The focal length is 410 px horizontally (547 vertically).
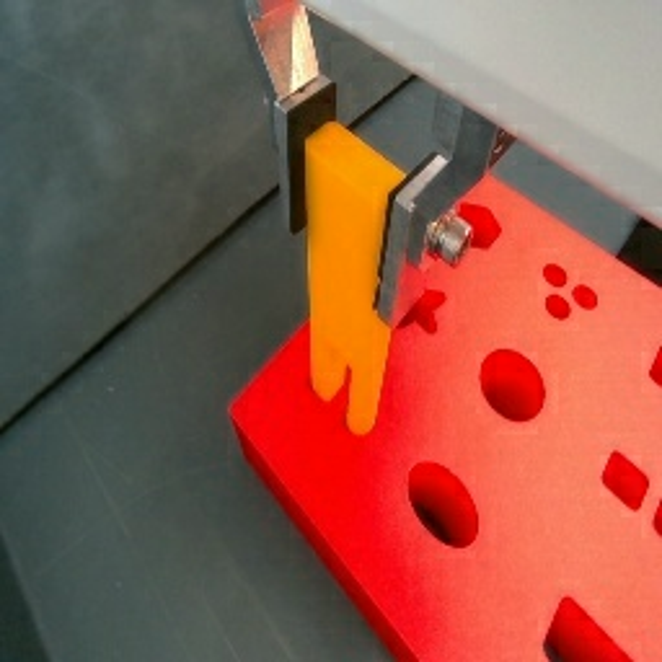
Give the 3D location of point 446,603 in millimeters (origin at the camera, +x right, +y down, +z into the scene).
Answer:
(53, 88, 174)

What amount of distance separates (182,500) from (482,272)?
21.4 cm

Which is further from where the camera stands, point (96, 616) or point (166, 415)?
point (166, 415)

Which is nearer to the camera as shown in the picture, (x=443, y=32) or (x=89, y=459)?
(x=443, y=32)

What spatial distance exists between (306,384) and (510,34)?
6.87 inches

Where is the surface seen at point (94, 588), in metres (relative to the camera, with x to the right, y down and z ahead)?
(-0.128, 0.107, 0.224)

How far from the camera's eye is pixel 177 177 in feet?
1.031

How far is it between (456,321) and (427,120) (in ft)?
0.761

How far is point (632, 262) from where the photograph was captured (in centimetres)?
30.3

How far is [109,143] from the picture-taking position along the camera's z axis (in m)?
0.290

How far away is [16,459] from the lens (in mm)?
258

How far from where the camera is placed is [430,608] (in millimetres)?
174

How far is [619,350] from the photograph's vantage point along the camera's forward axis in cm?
22.9

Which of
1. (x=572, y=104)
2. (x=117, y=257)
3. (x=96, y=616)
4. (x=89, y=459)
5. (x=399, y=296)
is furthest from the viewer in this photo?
(x=117, y=257)

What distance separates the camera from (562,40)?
0.060 meters

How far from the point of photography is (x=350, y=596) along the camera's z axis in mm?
213

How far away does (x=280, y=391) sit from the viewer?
223mm

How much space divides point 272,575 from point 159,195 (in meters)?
0.221

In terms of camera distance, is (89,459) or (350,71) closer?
(89,459)

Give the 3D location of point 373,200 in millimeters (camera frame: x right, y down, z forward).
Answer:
(15, -30, 121)

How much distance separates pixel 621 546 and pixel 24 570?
311 mm

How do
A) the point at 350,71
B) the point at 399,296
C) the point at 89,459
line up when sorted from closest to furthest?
the point at 399,296 → the point at 89,459 → the point at 350,71

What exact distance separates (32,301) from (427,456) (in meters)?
0.261
